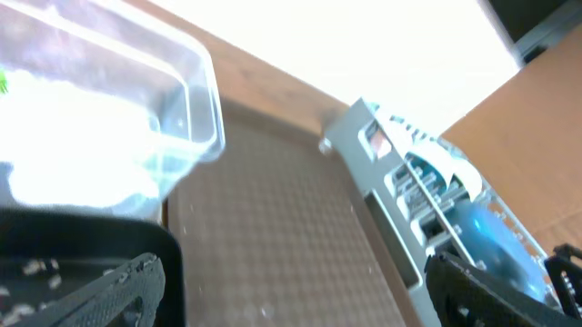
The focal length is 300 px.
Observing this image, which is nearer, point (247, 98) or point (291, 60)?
point (247, 98)

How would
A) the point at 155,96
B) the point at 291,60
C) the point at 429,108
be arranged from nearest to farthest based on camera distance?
the point at 155,96 → the point at 291,60 → the point at 429,108

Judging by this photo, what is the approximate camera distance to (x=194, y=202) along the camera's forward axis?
27.5cm

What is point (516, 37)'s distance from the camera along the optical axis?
32.42 inches

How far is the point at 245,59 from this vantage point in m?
0.556

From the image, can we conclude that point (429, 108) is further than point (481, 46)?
Yes

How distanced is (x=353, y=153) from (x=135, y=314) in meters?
0.450

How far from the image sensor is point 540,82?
32.75 inches

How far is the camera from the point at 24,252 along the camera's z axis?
17.4 cm

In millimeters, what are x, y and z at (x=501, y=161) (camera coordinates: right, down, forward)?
(621, -9, 871)

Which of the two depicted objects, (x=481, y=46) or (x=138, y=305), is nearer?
(x=138, y=305)

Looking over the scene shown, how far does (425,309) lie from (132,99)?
411mm

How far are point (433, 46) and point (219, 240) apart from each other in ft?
2.379

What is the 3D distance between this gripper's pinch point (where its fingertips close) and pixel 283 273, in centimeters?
20.6

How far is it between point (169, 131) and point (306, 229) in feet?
0.617

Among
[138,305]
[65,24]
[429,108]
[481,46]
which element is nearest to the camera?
[138,305]

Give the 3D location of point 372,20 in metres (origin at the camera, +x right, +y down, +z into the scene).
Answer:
(0.171, -0.309, 0.631)

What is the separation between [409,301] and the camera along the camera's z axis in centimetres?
37.5

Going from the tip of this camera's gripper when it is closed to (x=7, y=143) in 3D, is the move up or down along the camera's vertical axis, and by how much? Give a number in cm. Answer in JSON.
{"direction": "up", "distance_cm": 4.5}

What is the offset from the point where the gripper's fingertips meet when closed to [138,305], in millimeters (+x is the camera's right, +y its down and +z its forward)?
(-44, 8, -9)

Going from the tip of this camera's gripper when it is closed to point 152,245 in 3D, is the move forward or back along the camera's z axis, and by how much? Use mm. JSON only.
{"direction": "forward", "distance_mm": 104}

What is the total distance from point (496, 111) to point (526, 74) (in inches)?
4.91

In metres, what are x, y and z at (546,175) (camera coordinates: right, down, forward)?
(0.678, 0.031, 0.782)

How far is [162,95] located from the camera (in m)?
0.280

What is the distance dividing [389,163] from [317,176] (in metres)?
0.113

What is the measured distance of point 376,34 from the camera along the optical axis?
663mm

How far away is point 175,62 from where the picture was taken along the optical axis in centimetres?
25.3
